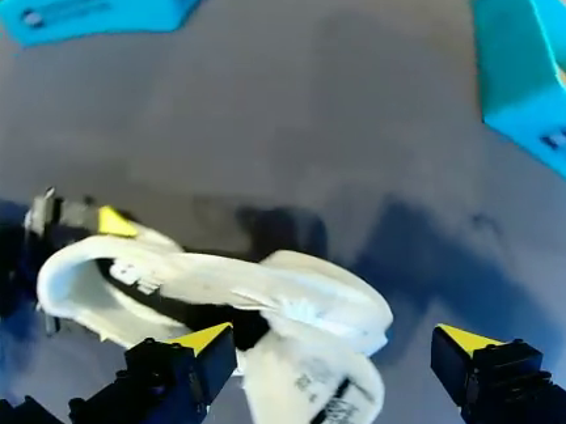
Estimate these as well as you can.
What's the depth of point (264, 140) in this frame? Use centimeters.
26.5 cm.
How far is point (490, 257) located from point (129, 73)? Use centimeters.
50.0 cm.
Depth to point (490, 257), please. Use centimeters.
27.4 cm.
